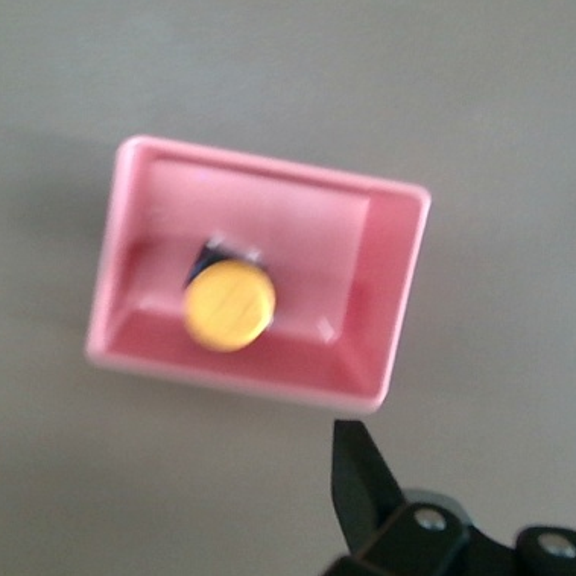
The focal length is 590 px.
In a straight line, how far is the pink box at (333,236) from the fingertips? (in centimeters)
20.4 centimetres
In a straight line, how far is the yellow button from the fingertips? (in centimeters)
10.2 centimetres
